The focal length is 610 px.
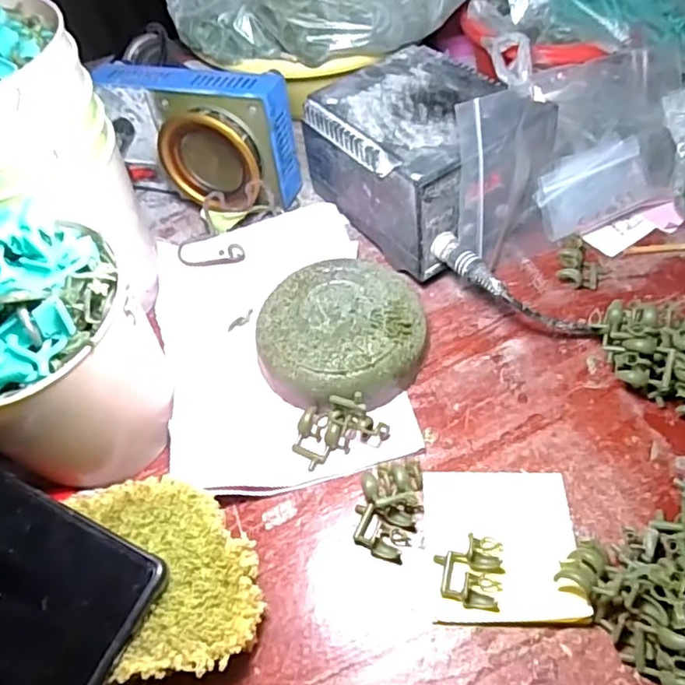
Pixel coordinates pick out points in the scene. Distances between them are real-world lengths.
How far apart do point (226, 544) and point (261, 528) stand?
0.116 ft

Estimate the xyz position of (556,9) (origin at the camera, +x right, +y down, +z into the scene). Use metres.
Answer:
(0.158, -0.245, 0.449)

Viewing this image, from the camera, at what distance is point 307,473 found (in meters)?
0.351

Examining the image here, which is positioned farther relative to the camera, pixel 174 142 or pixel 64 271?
pixel 174 142

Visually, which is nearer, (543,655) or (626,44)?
(543,655)

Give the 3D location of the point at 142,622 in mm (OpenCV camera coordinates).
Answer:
(-91, 128, 279)

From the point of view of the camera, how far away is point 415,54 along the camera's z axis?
0.449m

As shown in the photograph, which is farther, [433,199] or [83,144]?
[433,199]

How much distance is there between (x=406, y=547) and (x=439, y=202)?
0.204 metres

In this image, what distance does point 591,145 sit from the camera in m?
0.416

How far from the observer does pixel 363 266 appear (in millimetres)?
397

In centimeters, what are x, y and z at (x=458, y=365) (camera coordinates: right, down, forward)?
(7.4, 1.5, 38.7)

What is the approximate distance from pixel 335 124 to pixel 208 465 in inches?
9.36

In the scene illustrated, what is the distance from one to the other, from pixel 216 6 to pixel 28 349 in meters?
0.325

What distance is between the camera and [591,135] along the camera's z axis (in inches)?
16.35

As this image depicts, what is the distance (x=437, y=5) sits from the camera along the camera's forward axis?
1.460ft

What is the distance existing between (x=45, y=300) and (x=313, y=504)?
0.577 ft

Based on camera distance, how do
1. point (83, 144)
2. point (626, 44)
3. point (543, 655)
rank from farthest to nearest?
1. point (626, 44)
2. point (83, 144)
3. point (543, 655)

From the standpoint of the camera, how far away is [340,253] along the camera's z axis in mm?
443

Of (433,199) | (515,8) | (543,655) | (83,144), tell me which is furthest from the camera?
(515,8)

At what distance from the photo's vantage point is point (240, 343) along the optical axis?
41.3 cm

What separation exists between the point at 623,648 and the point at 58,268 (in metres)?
0.314

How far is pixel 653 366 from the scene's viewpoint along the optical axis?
0.348 metres
